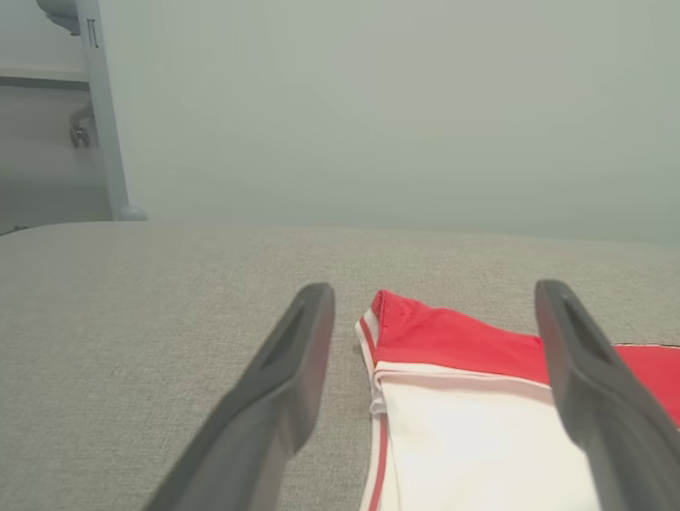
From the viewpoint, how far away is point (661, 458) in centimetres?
5.7

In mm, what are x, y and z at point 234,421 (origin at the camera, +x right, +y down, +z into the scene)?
(-14, 23, 74)

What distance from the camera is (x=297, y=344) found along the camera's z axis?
3.39 inches

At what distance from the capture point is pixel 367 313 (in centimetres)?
31.9

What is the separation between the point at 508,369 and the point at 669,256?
298 mm

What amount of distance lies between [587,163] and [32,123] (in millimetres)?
2320

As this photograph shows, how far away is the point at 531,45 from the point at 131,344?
0.63 m

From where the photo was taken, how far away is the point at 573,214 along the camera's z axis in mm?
781

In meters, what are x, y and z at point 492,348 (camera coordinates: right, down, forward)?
(0.082, 0.051, 0.265)

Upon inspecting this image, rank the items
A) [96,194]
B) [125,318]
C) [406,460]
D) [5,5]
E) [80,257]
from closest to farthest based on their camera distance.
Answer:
[406,460]
[125,318]
[80,257]
[96,194]
[5,5]

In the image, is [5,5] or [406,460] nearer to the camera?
[406,460]

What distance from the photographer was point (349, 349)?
31.3 cm

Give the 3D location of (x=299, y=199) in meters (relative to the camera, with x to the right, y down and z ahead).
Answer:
(-0.058, -0.085, 0.808)

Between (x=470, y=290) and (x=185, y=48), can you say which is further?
(x=185, y=48)

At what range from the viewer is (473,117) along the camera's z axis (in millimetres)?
729

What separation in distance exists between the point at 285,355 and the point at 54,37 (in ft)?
10.57

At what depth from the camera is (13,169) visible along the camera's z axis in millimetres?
1890

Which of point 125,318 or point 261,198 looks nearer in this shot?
point 125,318

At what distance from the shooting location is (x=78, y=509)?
22.9 cm

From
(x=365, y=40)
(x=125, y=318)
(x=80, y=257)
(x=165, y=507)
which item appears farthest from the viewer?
(x=365, y=40)

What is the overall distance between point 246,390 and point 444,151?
719 mm

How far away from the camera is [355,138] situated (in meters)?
0.76

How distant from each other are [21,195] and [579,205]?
1607 millimetres
